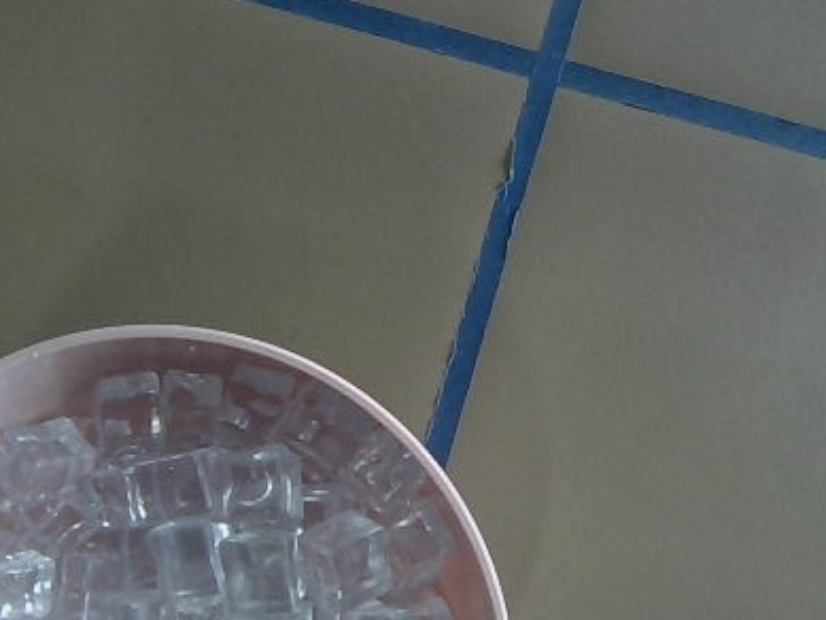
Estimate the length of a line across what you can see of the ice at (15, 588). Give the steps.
Actual span ≈ 2.0 cm
Opposite edges: (15, 555), (15, 616)
Span in pixels = 616 − 555 = 61 px
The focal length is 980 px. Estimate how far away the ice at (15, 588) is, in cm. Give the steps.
Depth = focal length × actual span ÷ span in pixels = 980 × 2.0 ÷ 61 = 32.1 cm
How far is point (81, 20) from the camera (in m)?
0.369
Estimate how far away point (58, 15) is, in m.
0.369
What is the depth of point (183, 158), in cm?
36.9
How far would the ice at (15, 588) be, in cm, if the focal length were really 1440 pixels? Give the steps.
Depth = focal length × actual span ÷ span in pixels = 1440 × 2.0 ÷ 61 = 47.2 cm
